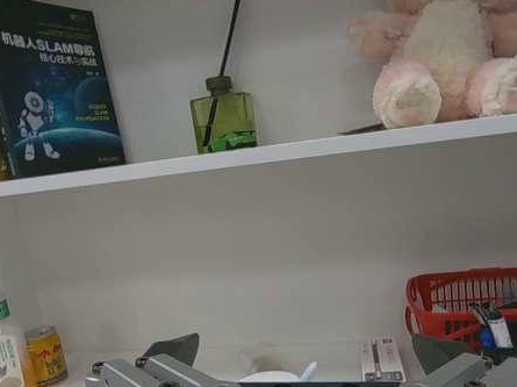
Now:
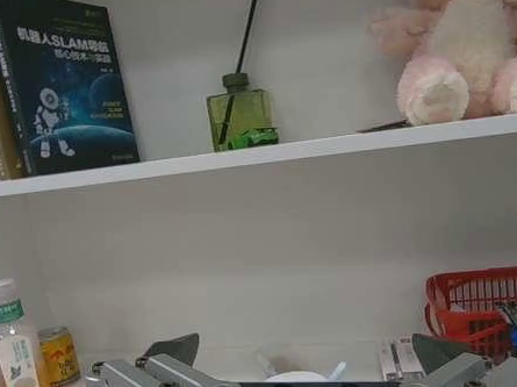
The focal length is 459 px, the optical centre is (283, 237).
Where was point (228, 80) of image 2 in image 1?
[211, 83]
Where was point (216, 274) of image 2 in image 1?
[202, 275]
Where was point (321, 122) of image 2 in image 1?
[303, 124]
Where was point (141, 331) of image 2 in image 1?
[129, 331]
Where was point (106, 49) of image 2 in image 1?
[92, 52]
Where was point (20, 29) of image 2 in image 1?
[4, 34]
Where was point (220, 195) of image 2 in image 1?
[205, 197]
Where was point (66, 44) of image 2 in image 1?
[51, 48]
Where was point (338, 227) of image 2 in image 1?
[321, 228]
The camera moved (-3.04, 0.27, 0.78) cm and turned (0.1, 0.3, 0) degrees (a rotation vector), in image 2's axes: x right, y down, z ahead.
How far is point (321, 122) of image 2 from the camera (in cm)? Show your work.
Same point in image 1: (303, 124)
Lens distortion: small
Without the rotation = (303, 124) rotated by (-0.1, -0.3, 0) degrees = (301, 125)
Disparity in x = 301 − 321 = -20 px
Pixels from centre = 301 − 283 = 18 px
Depth = (focal length × move right − pixels from centre × move ahead) / disparity = (459 × (-3.04) − 18 × 0.78) / (-20) = (-1395.36 − 14.04) / (-20) = -1409.4 / (-20) = 70.5 cm
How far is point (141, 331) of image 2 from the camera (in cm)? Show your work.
Same point in image 1: (129, 331)
Lens distortion: small
Without the rotation = (129, 331) rotated by (-0.1, -0.3, 0) degrees = (126, 332)
Disparity in x = 126 − 141 = -15 px
Pixels from centre = 126 − 283 = -157 px
Depth = (focal length × move right − pixels from centre × move ahead) / disparity = (459 × (-3.04) − (-157) × 0.78) / (-15) = (-1395.36 − (-122.46)) / (-15) = -1272.9 / (-15) = 84.9 cm
